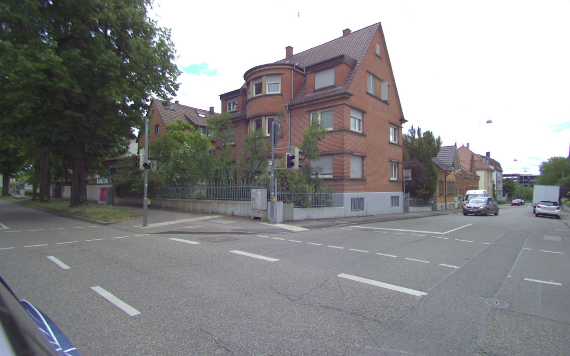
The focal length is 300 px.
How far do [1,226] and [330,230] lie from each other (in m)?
14.5

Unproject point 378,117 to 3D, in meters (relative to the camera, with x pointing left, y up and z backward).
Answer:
(-7.05, 4.15, -21.28)

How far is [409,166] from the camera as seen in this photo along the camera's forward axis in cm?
2739

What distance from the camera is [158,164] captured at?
23.0 metres

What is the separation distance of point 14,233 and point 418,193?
2757cm

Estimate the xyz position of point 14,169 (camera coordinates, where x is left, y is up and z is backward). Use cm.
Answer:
(4001, 104, -4459)

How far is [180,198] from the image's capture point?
1999 cm

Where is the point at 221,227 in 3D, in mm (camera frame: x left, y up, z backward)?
(2286, -1906, -11389)

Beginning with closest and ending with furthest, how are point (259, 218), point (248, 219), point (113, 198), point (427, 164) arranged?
point (259, 218) < point (248, 219) < point (113, 198) < point (427, 164)

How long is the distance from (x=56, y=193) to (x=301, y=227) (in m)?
42.7

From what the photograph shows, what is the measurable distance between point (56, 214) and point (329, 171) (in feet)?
56.4

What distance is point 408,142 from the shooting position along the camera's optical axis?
101 feet

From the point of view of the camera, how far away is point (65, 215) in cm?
1753

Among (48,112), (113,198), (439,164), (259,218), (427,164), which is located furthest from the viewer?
(439,164)

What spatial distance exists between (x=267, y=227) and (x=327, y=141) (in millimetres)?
8309

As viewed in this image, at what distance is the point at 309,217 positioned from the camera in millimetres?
14585

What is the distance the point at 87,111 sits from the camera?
17.2 metres

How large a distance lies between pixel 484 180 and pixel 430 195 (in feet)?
135

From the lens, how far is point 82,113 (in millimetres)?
17174

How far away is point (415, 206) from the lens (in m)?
26.8

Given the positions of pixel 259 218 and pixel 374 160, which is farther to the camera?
pixel 374 160

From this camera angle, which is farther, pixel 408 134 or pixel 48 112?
pixel 408 134

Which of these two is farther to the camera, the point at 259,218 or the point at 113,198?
the point at 113,198
